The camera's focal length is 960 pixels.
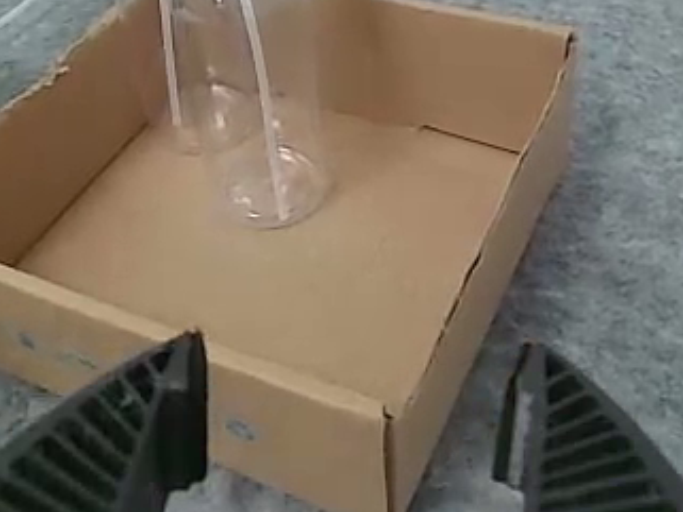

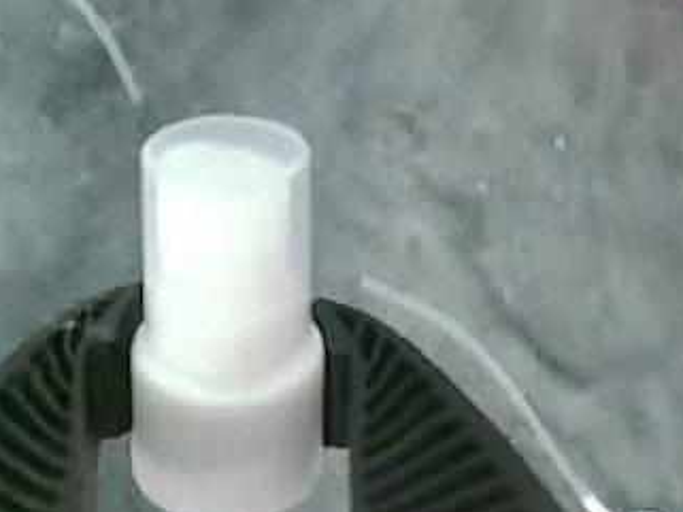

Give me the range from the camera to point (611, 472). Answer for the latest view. 0.291 meters
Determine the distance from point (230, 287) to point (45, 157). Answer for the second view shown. 0.198 meters
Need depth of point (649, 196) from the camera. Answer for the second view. 0.283 meters
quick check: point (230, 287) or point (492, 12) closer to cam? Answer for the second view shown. point (230, 287)
